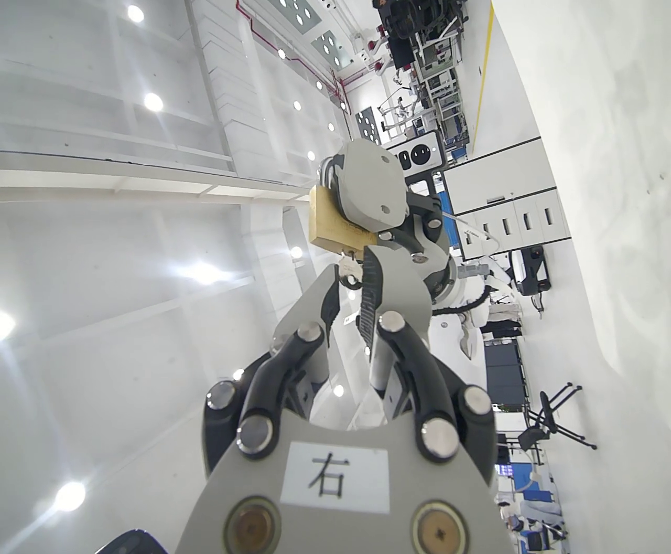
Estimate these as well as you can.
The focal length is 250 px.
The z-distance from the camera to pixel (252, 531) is 0.04 m.
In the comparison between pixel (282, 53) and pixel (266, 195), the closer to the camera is pixel (266, 195).
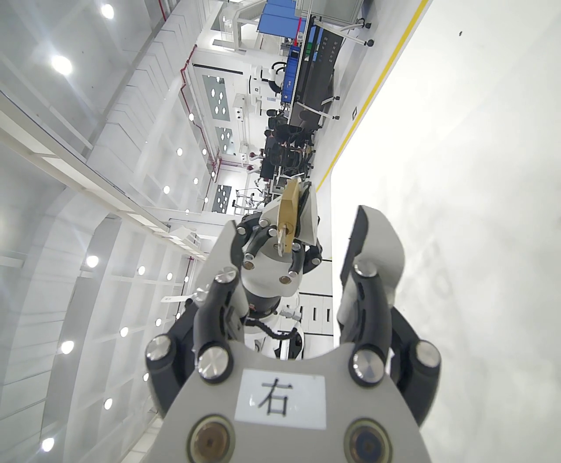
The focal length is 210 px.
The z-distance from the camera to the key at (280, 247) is 0.16 m.
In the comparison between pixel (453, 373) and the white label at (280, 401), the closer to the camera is the white label at (280, 401).
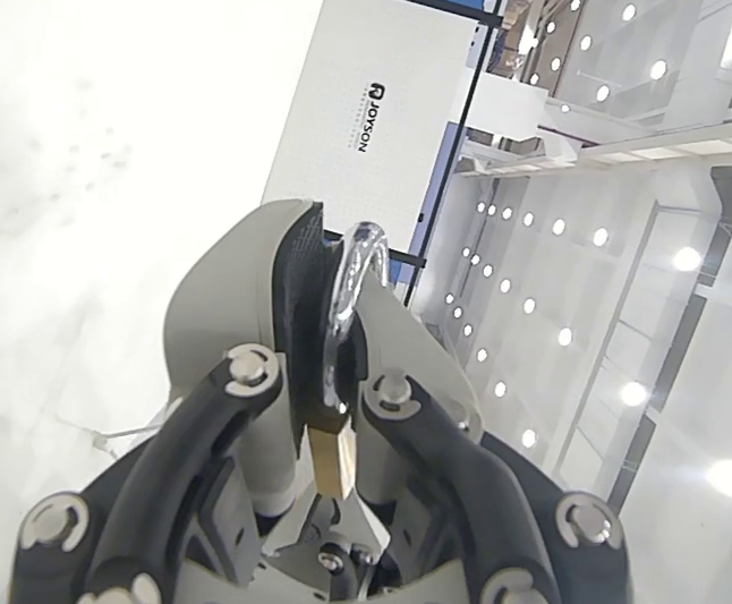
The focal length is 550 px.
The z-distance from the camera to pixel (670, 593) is 4.68 m.
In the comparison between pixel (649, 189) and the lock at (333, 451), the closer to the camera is the lock at (333, 451).
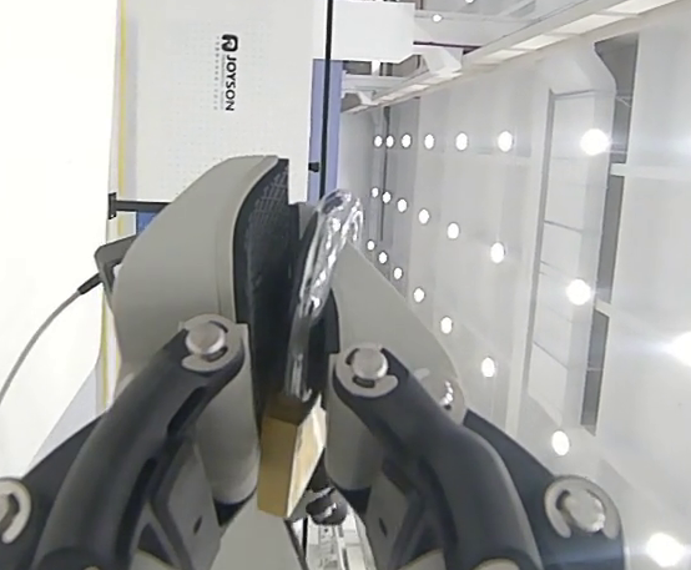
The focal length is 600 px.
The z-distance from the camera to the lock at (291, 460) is 0.12 m.
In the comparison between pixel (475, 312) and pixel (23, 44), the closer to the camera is pixel (23, 44).
